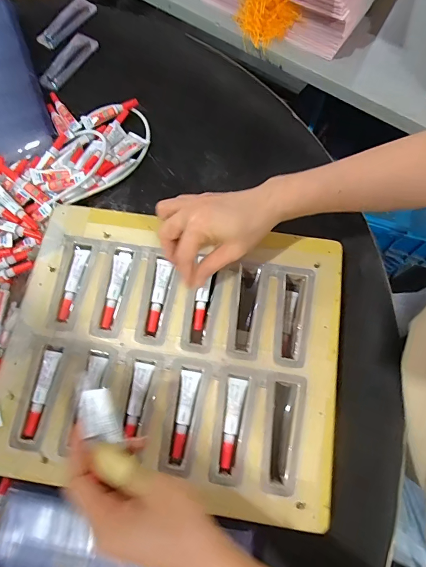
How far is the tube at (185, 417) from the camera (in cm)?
36.0
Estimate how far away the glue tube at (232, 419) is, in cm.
35.7
